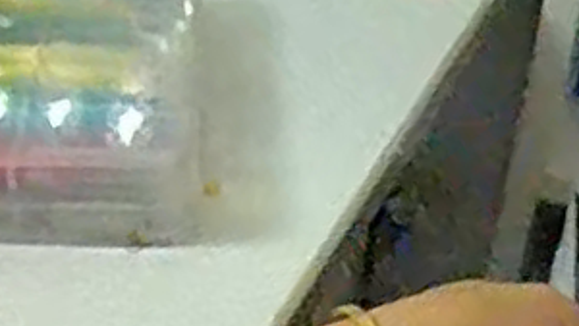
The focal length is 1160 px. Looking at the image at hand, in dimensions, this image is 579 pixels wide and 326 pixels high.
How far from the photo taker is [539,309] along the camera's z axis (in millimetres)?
340

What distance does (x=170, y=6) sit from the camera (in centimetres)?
49.1

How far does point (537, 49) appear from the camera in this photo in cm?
62.6

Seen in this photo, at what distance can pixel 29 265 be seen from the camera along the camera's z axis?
0.403 m

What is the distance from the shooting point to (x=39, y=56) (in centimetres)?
44.8

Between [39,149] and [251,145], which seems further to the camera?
[251,145]

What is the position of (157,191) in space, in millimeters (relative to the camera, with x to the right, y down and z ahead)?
(-45, 10, 396)

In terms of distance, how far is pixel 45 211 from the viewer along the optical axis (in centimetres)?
39.0

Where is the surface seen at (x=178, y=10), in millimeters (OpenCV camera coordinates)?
(-47, -64, 490)

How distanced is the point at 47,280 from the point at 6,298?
18mm

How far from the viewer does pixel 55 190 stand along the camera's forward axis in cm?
38.9

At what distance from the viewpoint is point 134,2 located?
488 millimetres

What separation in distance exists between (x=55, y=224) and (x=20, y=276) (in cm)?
2.8

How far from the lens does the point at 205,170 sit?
428 millimetres

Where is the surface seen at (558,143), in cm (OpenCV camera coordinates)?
(14.5, -1.0, 63.0)

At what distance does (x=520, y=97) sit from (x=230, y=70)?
191 mm

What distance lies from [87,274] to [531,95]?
0.306 meters

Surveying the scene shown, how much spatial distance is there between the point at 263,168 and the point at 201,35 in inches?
2.60

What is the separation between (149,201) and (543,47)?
0.304 meters
